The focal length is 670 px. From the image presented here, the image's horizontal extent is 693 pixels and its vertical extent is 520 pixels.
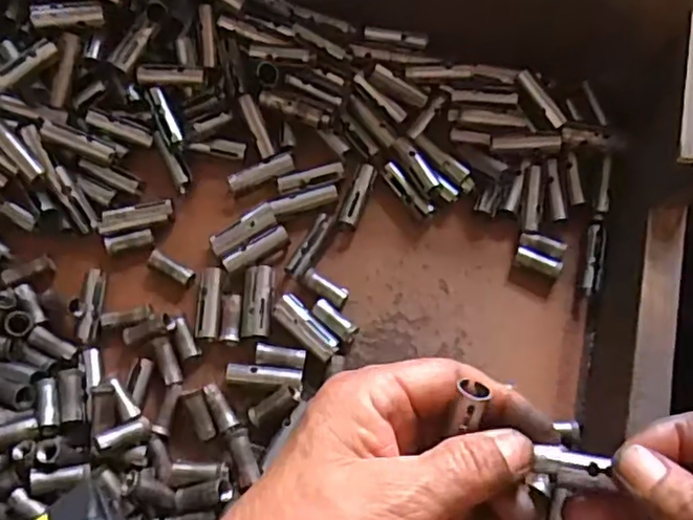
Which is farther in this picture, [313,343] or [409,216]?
[409,216]

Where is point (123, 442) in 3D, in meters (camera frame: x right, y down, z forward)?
(-0.100, 0.082, 0.298)

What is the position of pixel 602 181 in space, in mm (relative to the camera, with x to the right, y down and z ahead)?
(138, -42, 360)

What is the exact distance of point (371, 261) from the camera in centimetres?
35.7

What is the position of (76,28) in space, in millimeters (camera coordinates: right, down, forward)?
(-146, -125, 359)

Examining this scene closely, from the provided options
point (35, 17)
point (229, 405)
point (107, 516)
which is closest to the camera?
point (107, 516)

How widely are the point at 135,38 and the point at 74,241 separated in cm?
11.5

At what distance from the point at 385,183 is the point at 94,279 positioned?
0.527 ft

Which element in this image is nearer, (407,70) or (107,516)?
(107,516)

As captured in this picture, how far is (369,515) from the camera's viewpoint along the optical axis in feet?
0.646

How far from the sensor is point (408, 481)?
20.5cm

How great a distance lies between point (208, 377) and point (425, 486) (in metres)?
0.157

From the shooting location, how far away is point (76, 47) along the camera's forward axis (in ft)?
1.188

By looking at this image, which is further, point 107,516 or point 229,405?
point 229,405

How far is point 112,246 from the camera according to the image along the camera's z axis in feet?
1.135

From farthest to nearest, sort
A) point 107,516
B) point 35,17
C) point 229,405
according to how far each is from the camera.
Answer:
point 35,17
point 229,405
point 107,516

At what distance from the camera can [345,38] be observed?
37.3 cm

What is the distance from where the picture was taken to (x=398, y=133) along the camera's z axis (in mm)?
368

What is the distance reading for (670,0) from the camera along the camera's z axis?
1.052 ft

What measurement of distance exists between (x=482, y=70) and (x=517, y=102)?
0.091 ft

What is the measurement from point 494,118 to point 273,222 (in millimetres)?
136

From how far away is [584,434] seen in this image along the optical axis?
1.054 feet

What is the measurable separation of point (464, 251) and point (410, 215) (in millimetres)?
35
